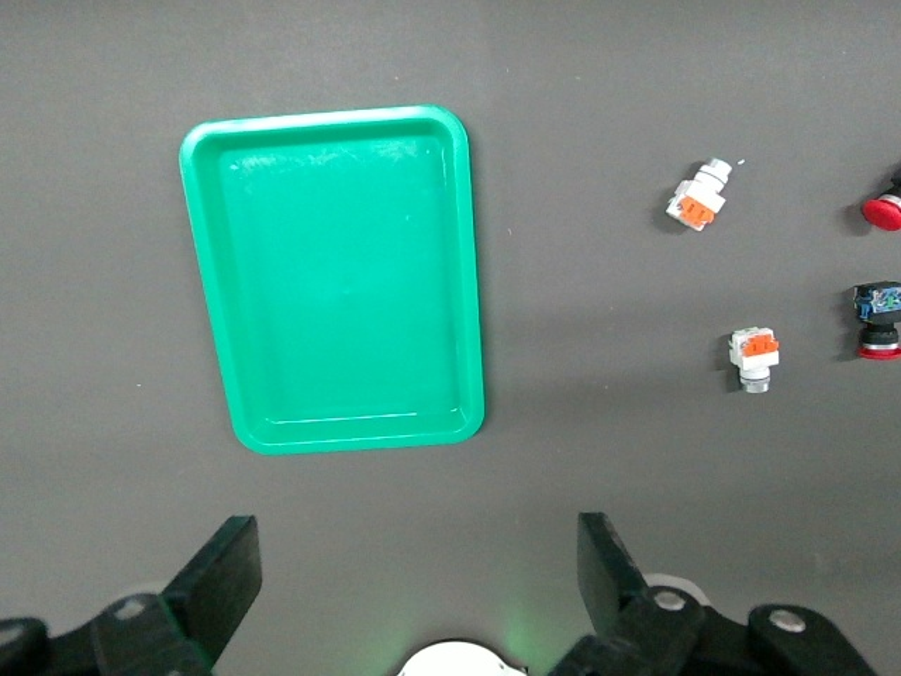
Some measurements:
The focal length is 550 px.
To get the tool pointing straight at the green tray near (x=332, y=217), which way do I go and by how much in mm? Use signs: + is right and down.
(-110, -153)
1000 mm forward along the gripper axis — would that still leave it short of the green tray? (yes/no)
No.
